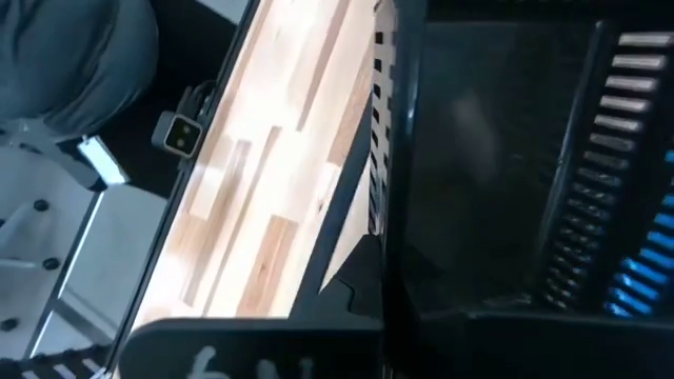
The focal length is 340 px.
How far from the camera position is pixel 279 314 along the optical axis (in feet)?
1.173

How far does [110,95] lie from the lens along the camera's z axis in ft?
2.454

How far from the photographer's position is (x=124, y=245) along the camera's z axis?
65.90 inches

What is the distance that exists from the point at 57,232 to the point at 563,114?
8.051 ft

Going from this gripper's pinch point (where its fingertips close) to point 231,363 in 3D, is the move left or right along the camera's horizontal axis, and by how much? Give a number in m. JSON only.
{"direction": "left", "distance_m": 0.022}

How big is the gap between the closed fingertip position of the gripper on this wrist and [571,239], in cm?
15.1

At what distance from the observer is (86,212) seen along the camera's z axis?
1.853 meters

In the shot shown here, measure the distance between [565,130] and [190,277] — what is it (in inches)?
16.02

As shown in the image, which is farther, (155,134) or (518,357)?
(155,134)

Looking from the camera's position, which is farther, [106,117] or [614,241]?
[106,117]

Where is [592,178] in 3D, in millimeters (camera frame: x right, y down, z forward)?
(140, -7, 187)

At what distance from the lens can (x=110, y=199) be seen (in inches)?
70.93

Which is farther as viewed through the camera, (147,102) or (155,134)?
(147,102)

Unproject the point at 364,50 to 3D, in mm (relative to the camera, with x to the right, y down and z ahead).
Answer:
(29, -162, 390)

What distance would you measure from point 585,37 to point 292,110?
29.9 centimetres

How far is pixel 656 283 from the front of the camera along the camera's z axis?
162mm

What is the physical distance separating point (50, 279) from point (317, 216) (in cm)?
218.8

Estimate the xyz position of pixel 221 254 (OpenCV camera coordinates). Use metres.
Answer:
(-0.140, 0.075, 0.403)

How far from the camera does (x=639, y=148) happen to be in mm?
171

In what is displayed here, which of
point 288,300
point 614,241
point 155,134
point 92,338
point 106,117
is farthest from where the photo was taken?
point 92,338

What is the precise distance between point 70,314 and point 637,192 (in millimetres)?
2261

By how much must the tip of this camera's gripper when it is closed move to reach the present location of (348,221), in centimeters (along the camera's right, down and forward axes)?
(-0.2, 1.3, 24.3)

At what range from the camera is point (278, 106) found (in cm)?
42.0

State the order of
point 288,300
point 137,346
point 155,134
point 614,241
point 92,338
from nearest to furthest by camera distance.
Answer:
point 137,346, point 614,241, point 288,300, point 155,134, point 92,338

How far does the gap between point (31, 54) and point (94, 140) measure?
0.744 ft

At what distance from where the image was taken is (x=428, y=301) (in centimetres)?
6.4

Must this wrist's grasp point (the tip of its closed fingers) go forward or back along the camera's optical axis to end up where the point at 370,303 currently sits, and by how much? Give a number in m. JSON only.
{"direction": "back", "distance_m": 0.045}
